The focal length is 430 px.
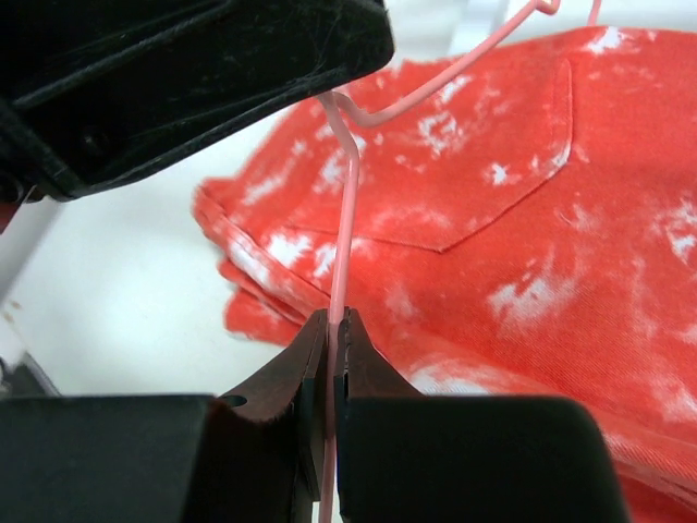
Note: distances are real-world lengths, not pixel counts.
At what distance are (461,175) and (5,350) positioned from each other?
615mm

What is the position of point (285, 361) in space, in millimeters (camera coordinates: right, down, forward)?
(-15, 22, 97)

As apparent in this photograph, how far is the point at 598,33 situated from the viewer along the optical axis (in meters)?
0.27

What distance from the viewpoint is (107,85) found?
0.297 feet

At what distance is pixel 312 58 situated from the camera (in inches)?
3.74

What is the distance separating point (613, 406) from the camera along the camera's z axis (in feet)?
0.62

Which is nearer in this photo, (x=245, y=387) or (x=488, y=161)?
(x=245, y=387)

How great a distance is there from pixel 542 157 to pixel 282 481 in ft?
0.84

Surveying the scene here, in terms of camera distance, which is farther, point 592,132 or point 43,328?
point 43,328

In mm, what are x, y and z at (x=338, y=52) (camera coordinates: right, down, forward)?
(-3, -47, 95)

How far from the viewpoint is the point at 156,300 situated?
17.59 inches

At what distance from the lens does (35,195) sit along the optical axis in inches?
3.88

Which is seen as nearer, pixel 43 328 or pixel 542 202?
pixel 542 202

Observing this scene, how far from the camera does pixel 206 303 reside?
15.94 inches

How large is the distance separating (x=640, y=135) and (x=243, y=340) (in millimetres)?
313

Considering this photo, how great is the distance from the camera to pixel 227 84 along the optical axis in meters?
0.10

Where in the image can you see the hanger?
[347,218]

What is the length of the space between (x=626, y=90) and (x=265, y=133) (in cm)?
33.0
